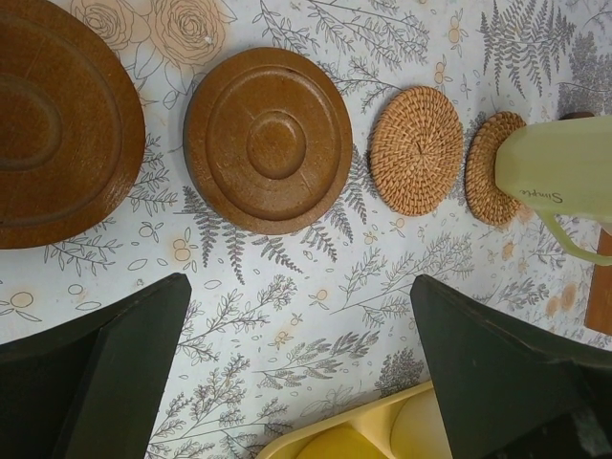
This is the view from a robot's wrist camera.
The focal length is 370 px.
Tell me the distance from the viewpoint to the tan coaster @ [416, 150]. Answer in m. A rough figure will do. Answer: 0.29 meters, roughly.
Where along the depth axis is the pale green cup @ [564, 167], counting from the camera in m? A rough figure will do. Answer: It's 0.28 meters away.
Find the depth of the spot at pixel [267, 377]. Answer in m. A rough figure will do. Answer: Estimated at 0.26 meters.
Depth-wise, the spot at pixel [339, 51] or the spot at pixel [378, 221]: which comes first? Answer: Going with the spot at pixel [339, 51].
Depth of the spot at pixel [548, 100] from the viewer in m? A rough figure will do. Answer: That's 0.38 meters.
